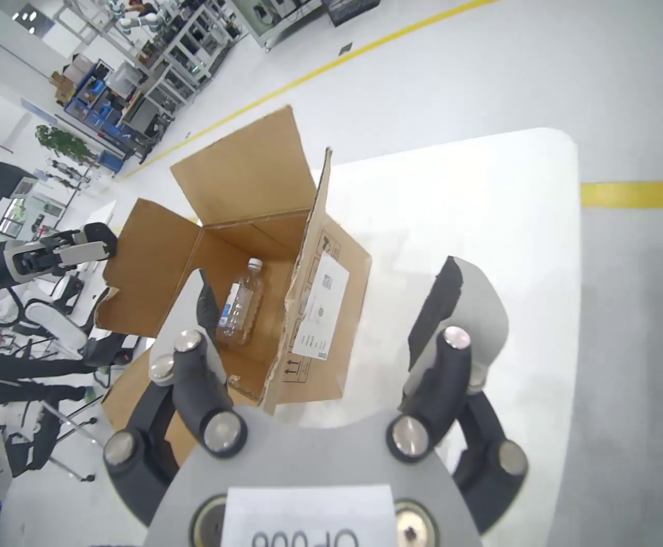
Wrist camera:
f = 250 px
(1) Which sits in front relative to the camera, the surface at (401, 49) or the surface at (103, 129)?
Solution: The surface at (401, 49)
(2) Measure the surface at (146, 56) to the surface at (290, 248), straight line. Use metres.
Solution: 5.73 m
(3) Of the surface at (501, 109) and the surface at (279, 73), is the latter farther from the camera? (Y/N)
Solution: Y
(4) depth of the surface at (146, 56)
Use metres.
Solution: 3.95 m
